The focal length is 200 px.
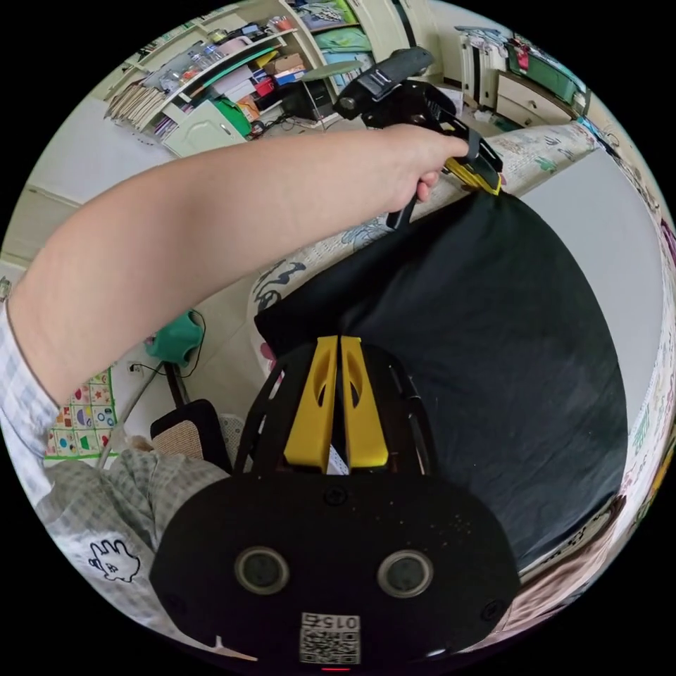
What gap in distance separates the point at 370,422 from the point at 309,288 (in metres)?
0.150

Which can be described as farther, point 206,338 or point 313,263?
point 206,338

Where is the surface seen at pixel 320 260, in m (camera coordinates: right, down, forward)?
(-0.022, -0.097, 0.224)

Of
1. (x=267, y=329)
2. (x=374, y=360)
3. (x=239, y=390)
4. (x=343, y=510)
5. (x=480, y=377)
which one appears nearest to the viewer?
(x=343, y=510)

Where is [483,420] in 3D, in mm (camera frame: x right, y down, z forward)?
(112, 60, 123)

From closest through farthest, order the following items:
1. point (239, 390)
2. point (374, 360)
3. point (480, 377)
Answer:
point (374, 360) → point (480, 377) → point (239, 390)

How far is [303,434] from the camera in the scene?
66 mm

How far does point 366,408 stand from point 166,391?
149.3cm

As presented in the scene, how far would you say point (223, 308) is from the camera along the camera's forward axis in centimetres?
104.3

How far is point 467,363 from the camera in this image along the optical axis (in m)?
0.132

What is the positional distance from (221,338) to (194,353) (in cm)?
27.3

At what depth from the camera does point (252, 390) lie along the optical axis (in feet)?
3.200

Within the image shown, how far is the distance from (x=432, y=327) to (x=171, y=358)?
1.425 meters

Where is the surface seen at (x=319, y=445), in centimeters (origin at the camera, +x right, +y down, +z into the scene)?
(-0.7, 3.5, 6.3)

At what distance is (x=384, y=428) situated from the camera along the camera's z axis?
0.067 m

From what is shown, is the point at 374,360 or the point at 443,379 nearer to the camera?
the point at 374,360

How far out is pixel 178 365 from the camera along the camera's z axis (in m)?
1.093

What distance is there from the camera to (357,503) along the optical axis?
0.138ft

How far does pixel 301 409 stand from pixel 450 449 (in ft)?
0.426

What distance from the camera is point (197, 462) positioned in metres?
0.320

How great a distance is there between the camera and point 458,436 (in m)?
0.128

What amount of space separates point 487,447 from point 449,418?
0.045 metres

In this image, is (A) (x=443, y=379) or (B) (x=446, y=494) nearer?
(B) (x=446, y=494)
